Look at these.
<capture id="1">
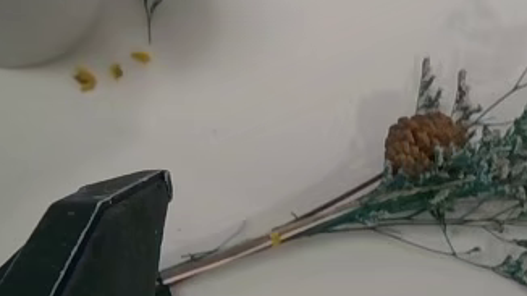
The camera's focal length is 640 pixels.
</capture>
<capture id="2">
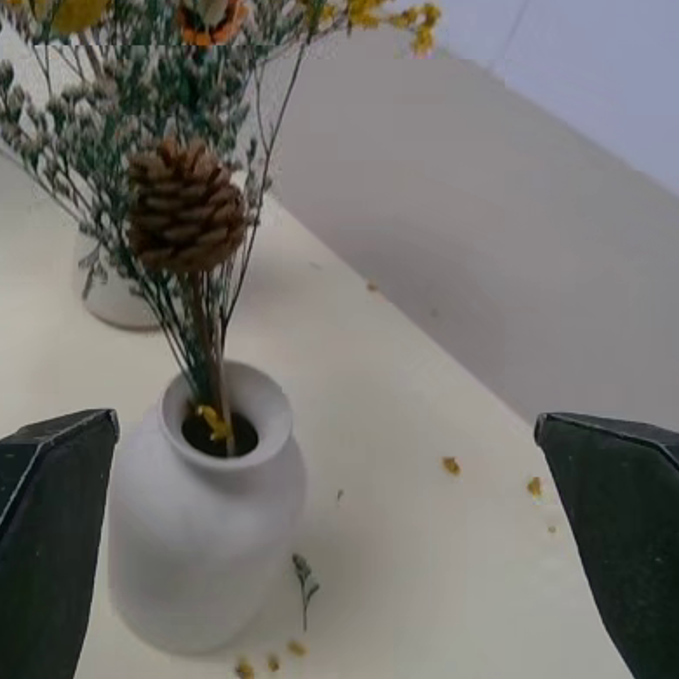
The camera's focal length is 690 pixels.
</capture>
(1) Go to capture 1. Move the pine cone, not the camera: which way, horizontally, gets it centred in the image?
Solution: Left.
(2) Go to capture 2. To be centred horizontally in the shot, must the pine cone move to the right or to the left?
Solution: Right.
